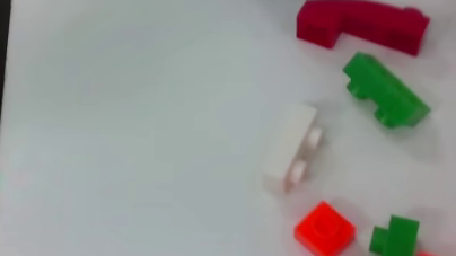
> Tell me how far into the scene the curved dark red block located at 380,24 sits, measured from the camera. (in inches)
10.7
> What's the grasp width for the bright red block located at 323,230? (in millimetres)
17
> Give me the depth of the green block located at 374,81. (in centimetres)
26.0
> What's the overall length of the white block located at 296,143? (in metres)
0.035
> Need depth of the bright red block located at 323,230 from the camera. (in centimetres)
24.6
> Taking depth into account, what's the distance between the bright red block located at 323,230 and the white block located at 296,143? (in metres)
0.034
